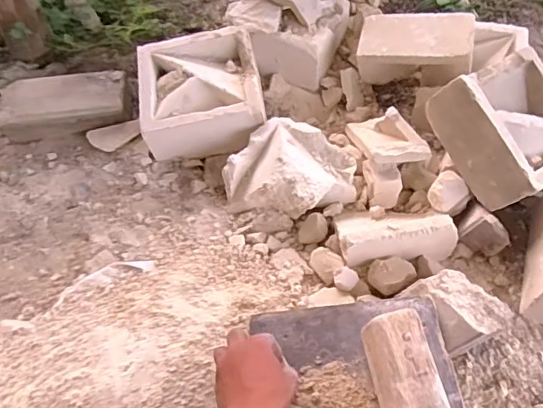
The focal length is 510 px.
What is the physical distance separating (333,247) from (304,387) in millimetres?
227

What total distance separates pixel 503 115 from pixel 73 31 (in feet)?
2.677

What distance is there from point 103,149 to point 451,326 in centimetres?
63.7

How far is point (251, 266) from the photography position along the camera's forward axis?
75.5 cm

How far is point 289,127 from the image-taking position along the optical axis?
0.822 meters

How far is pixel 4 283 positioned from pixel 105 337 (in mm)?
252

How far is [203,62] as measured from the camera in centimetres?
90.8

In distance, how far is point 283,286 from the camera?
0.728 m

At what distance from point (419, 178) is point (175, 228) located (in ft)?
1.306

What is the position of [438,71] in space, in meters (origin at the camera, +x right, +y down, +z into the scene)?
(0.321, -0.254, 0.964)

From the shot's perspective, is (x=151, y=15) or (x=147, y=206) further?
(x=151, y=15)

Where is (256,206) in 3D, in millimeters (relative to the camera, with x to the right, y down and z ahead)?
(-23, 4, 813)

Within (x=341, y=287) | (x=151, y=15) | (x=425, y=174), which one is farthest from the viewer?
(x=151, y=15)

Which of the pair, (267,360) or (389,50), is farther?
(389,50)

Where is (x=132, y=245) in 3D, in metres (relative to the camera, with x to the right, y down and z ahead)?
(-0.209, 0.063, 0.791)

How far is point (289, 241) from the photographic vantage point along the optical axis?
0.793m

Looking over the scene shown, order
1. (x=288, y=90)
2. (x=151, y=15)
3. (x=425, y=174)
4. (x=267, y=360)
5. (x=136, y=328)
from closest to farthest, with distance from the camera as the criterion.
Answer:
(x=267, y=360), (x=136, y=328), (x=425, y=174), (x=288, y=90), (x=151, y=15)

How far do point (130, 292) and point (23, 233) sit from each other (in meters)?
0.238

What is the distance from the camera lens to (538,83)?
79.7 cm

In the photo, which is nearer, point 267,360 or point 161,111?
point 267,360

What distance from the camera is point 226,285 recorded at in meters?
0.720

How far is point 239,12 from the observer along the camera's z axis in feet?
3.059

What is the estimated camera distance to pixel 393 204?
2.629 ft
